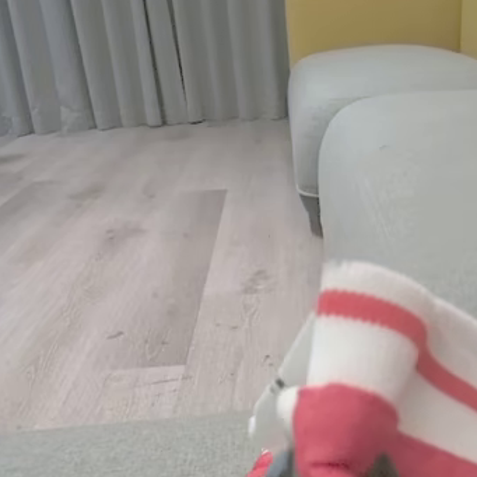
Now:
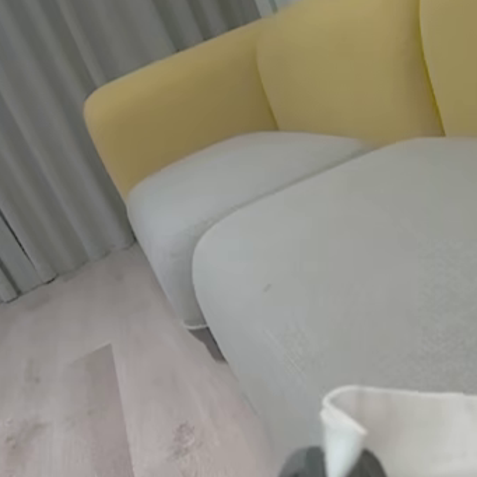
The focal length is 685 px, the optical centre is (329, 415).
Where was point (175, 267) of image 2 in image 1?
[310, 131]
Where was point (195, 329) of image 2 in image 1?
[306, 196]
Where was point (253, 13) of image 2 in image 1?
out of view
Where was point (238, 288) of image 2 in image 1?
[357, 146]
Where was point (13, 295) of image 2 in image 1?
[158, 123]
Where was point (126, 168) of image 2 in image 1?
[304, 38]
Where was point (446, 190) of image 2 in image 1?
out of view
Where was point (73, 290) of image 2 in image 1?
[212, 137]
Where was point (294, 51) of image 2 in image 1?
out of view
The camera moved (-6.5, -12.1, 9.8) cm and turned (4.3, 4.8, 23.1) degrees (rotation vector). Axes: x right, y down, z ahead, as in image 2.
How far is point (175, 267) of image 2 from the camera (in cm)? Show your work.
Same point in image 1: (310, 131)
Lens distortion: small
Without the rotation = (310, 131) rotated by (-4.3, -4.8, -23.1) degrees = (156, 226)
Parallax in y = 226 - 267 = -41 px
Pixels from centre = 226 - 415 = -189 px
Depth = (focal length * move down - pixels from centre * move ahead) / parallax = (685 * (-12.1) - (-189) * 9.8) / (-41) = (-8288.5 - (-1852.2)) / (-41) = -6436.3 / (-41) = 157.0 cm
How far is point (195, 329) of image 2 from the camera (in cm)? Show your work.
Same point in image 1: (306, 196)
Lens distortion: small
Without the rotation = (306, 196) rotated by (-4.3, -4.8, -23.1) degrees = (177, 286)
Parallax in y = 286 - 329 = -43 px
Pixels from centre = 286 - 415 = -129 px
Depth = (focal length * move down - pixels from centre * move ahead) / parallax = (685 * (-12.1) - (-129) * 9.8) / (-43) = (-8288.5 - (-1264.2)) / (-43) = -7024.3 / (-43) = 163.4 cm
